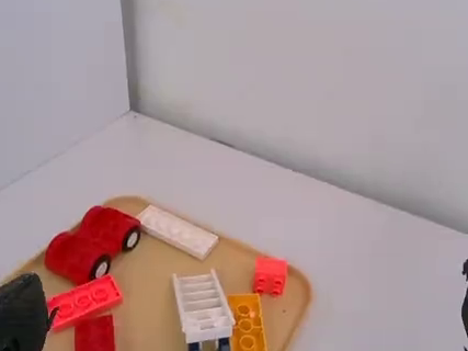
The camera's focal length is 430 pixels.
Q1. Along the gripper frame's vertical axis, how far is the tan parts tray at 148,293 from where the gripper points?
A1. 25.2 centimetres down

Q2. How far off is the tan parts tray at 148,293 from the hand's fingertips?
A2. 36.6 centimetres

